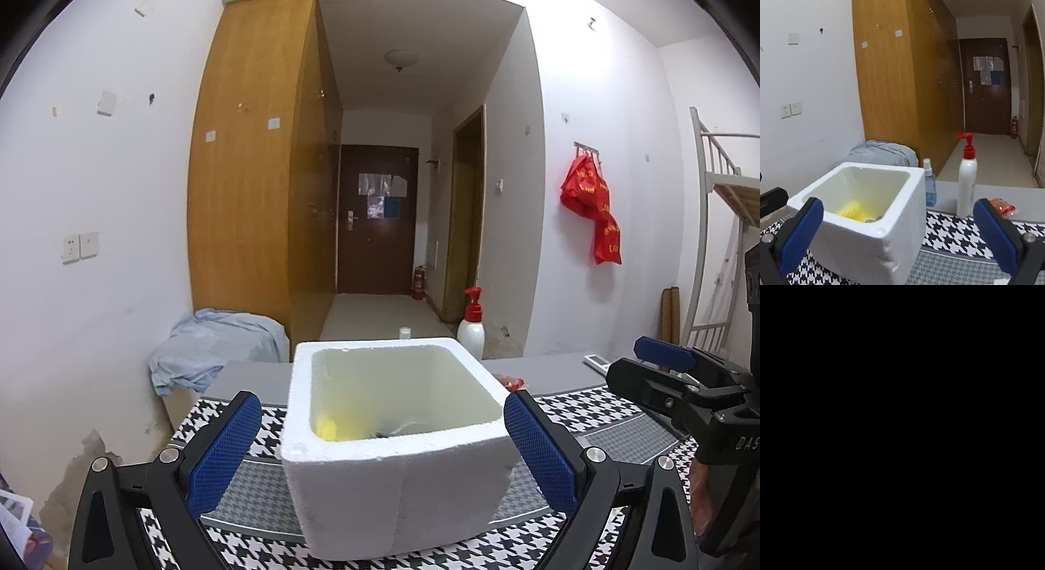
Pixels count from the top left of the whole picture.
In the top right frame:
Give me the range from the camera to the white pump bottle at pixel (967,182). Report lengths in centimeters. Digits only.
36.2
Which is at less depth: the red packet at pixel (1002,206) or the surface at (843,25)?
red packet at pixel (1002,206)
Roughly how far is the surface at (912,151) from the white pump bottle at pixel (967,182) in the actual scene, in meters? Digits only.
1.182
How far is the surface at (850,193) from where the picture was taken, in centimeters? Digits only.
36.4
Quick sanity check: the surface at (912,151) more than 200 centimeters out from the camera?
no
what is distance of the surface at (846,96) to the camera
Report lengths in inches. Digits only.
60.5
